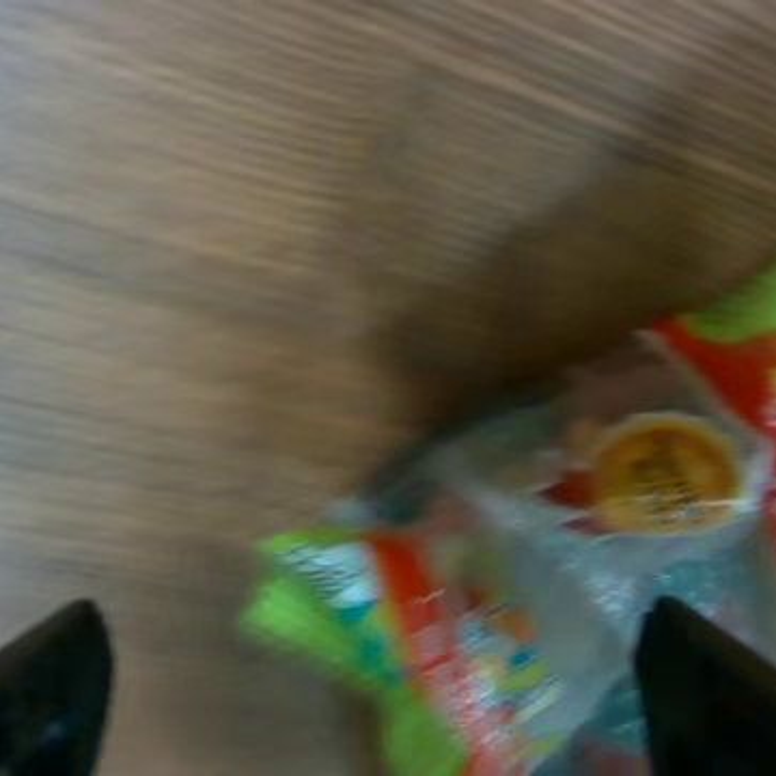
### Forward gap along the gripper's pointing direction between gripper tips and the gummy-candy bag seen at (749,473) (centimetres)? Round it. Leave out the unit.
2

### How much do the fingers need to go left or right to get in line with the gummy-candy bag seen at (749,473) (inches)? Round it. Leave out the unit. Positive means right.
+2

